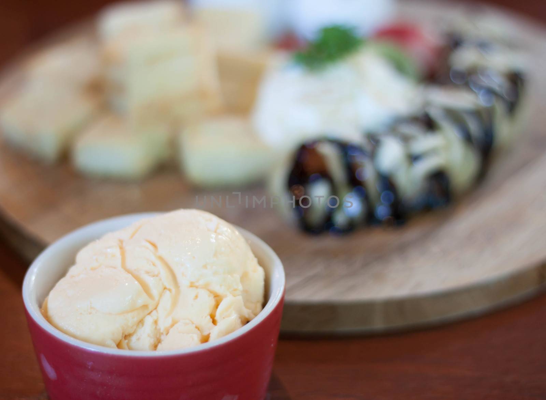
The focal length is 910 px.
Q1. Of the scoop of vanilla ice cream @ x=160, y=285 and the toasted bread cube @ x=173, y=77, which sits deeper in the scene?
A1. The toasted bread cube

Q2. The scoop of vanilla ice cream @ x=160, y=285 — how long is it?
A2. ~5.9 centimeters

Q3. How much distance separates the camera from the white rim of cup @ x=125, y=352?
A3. ~23.1 centimeters

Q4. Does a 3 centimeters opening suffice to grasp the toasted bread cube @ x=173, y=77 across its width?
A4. No

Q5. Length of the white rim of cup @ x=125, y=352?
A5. ~6.9 centimeters

